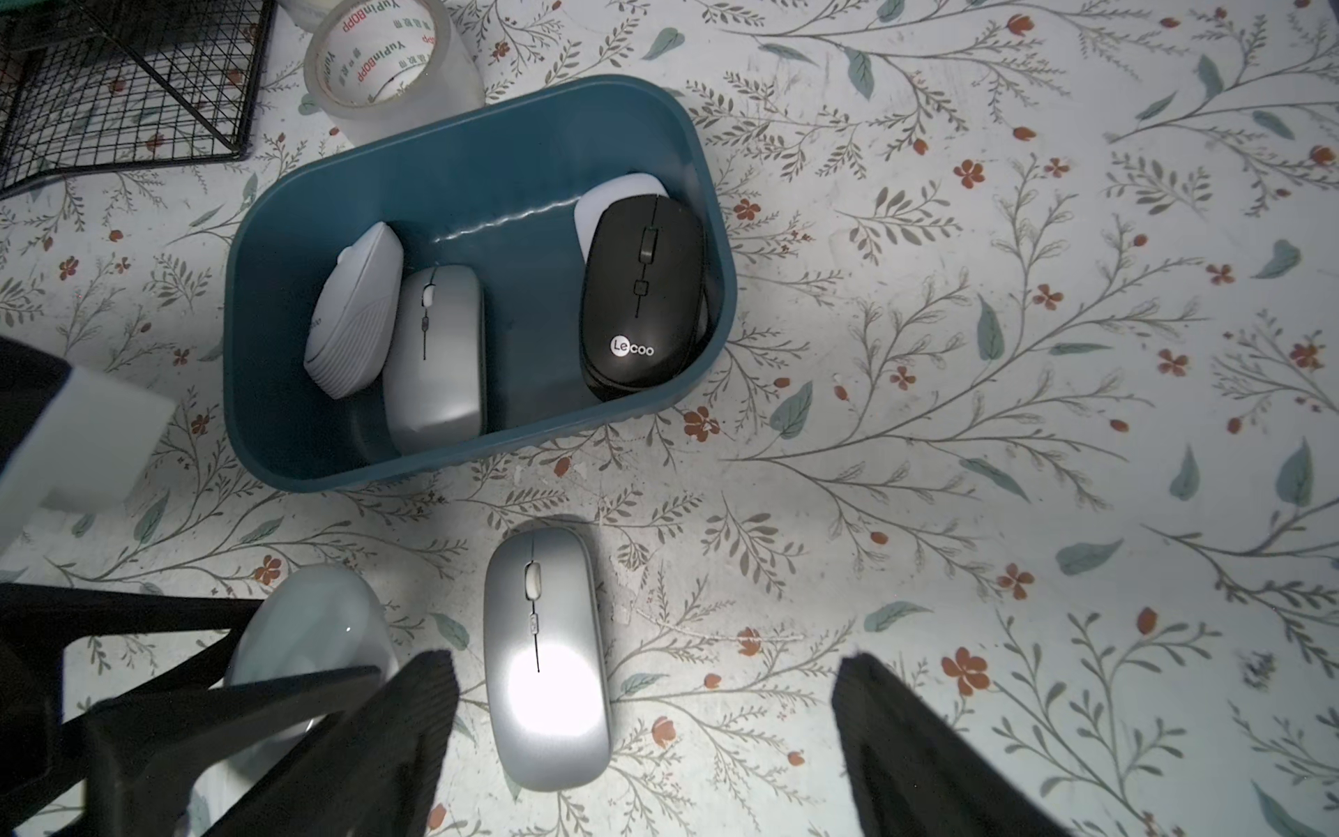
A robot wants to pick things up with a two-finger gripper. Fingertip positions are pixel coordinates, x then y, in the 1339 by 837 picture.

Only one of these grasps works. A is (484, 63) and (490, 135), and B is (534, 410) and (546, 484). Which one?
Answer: B

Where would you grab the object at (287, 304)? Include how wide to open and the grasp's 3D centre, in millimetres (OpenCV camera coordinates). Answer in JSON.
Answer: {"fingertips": [[575, 274], [732, 222]], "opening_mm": 88, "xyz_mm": [1, -81, 251]}

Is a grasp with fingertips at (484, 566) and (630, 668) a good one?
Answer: Yes

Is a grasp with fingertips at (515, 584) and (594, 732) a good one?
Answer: No

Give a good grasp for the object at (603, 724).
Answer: [[478, 663], [630, 636]]

